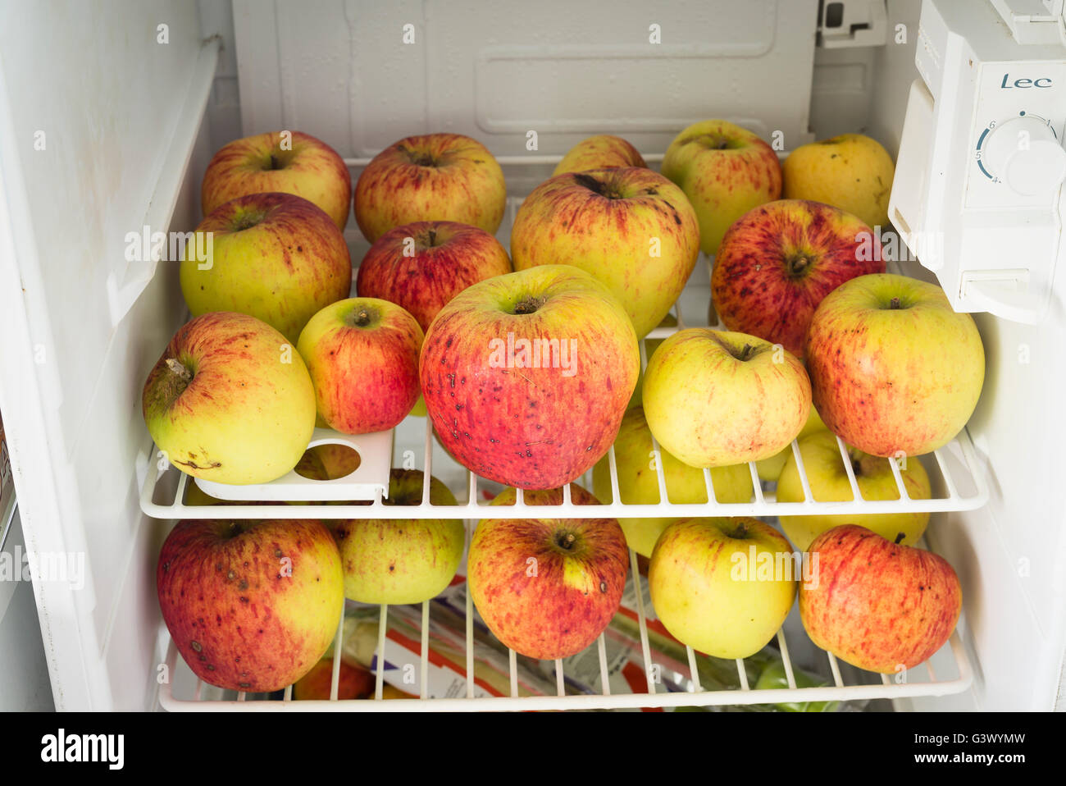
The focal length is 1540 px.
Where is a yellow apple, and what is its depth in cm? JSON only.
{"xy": [841, 491], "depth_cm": 71.1}
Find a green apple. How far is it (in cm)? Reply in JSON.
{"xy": [723, 398], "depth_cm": 64.3}
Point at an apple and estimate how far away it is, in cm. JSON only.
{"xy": [530, 376], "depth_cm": 61.5}
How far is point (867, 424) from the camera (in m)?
0.669
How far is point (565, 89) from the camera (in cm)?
80.9
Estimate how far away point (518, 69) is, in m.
0.802
